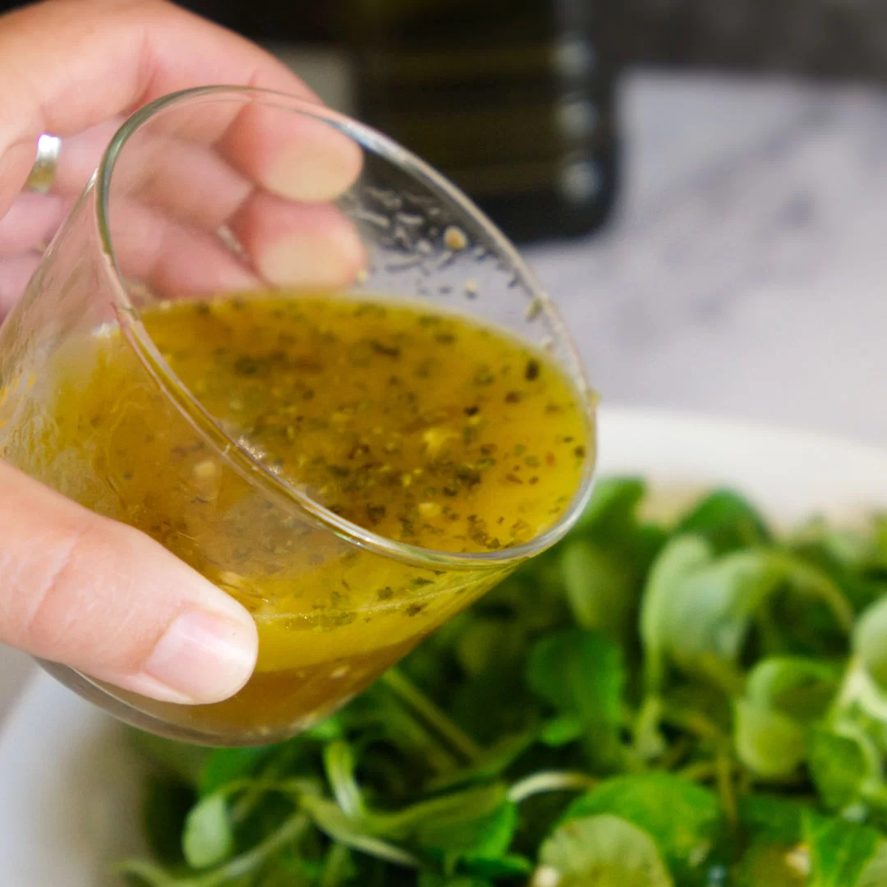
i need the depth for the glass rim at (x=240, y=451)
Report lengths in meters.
0.178

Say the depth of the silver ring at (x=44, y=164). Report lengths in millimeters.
236

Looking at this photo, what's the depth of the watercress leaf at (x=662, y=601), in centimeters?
28.6

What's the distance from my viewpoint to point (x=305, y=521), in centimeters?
18.1

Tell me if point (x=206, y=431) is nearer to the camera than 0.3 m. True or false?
True.

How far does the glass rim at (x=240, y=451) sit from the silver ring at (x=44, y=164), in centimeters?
8.0

